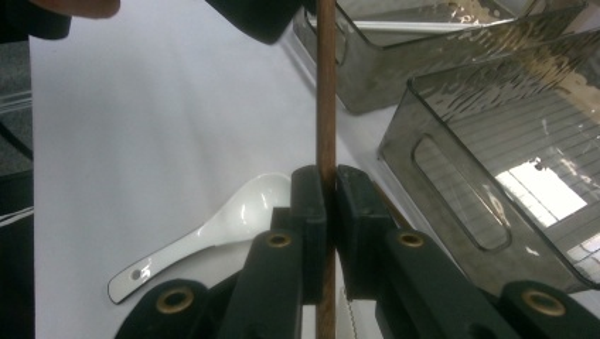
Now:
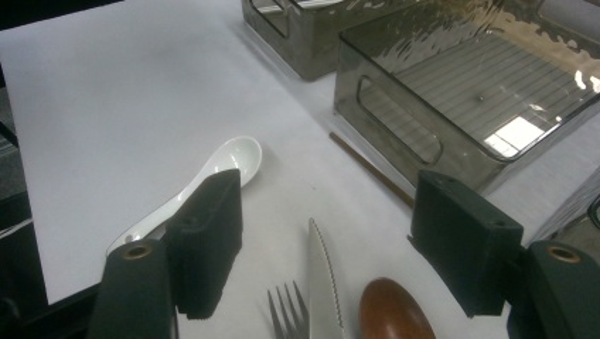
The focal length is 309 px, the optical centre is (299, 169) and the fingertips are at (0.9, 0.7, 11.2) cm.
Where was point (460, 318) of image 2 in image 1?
out of view
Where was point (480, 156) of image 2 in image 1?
[557, 265]
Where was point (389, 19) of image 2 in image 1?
[462, 69]
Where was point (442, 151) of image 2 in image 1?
[509, 245]
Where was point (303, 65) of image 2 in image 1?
[352, 97]
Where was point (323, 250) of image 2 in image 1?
[352, 329]
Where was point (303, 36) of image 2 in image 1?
[361, 68]
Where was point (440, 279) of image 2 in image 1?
out of view
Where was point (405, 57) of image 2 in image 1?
[464, 108]
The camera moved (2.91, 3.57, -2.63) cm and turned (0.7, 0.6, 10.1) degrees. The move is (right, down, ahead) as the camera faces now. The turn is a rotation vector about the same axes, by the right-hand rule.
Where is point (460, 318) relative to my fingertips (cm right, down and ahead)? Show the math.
In image 1: out of view, so can't triangulate
Depth by eye ≈ 19.3 cm
Right of the camera ≈ 10.2 cm
Down from the camera ≈ 9.4 cm
Offset = (right, down, depth) − fingertips = (10.2, 9.4, 19.3) − (0.9, 0.7, 11.2) = (9.3, 8.7, 8.1) cm
Between the fingers? no
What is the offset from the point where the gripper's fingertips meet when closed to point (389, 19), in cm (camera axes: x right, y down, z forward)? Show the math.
In image 1: (462, 69)
Lens distortion: small
Without the rotation = (462, 69) rotated by (-0.7, -0.6, -10.1) degrees = (438, 47)
Disparity in x = 438 − 389 = 49 px
Pixels from centre = 438 − 299 = 139 px
Depth = (focal length × move right − pixels from centre × move ahead) ÷ disparity = (309 × 2.91 − 139 × (-2.63)) ÷ 49 = (899.19 − (-365.57)) ÷ 49 = 1264.76 ÷ 49 = 25.8 cm
Right of the camera ≈ 7.6 cm
Down from the camera ≈ -12.7 cm
Offset = (right, down, depth) − fingertips = (7.6, -12.7, 25.8) − (0.9, 0.7, 11.2) = (6.7, -13.4, 14.6) cm
Between the fingers? no
